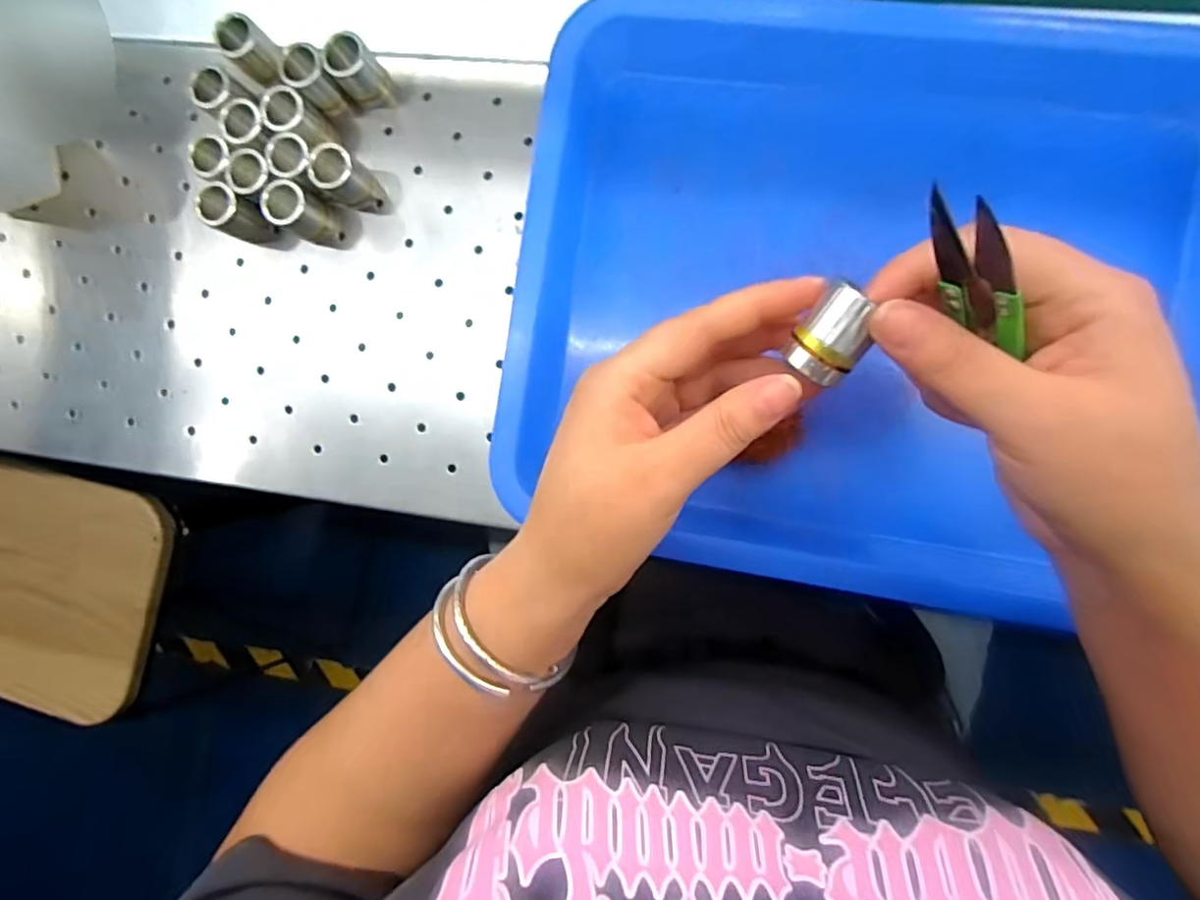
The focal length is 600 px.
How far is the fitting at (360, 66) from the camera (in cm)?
31.3
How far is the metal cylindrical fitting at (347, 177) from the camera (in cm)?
31.6
